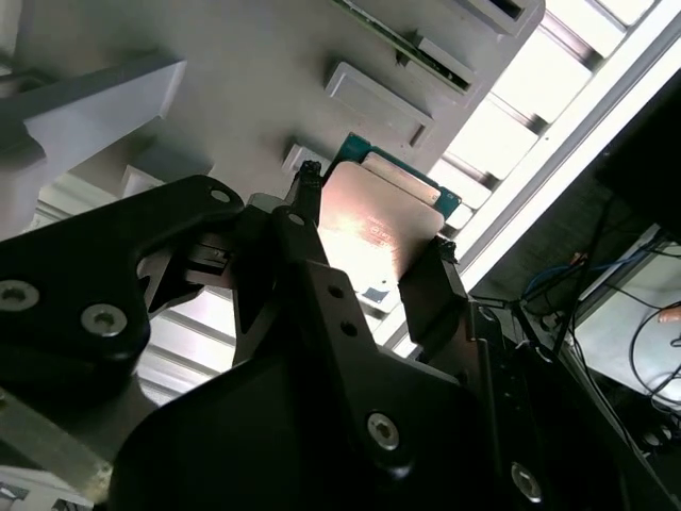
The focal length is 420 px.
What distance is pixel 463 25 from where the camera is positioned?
7.98 inches

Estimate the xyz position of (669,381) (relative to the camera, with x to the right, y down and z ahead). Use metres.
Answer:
(1.075, 0.416, 1.355)

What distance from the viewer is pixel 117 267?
7.4 centimetres

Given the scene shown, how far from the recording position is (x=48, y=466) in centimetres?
5.8

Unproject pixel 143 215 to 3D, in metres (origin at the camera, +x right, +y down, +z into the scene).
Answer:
(-0.041, -0.008, 0.088)

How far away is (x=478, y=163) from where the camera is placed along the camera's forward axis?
248 millimetres

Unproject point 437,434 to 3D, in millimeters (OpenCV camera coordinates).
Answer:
(17, 31, 72)

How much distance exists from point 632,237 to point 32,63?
4.394ft

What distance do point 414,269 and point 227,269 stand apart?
7.1cm

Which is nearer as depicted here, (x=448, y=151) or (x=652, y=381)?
(x=448, y=151)

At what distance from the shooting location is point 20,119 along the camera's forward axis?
0.358 ft

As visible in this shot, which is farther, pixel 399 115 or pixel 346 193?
pixel 399 115

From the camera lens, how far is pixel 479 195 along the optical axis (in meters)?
0.258

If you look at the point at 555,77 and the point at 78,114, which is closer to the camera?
the point at 78,114

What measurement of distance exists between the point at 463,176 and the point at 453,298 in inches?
5.79

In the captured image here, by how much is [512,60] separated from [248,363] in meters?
0.208

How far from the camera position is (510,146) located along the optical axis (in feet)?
0.794

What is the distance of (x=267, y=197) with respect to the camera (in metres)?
0.125

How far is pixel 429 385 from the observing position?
0.082 m

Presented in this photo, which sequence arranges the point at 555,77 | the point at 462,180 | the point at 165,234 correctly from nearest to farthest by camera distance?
the point at 165,234, the point at 555,77, the point at 462,180

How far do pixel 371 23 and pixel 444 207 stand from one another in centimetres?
10.0

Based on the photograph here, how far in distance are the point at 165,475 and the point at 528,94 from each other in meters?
0.243

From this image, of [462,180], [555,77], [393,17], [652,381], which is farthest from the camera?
[652,381]
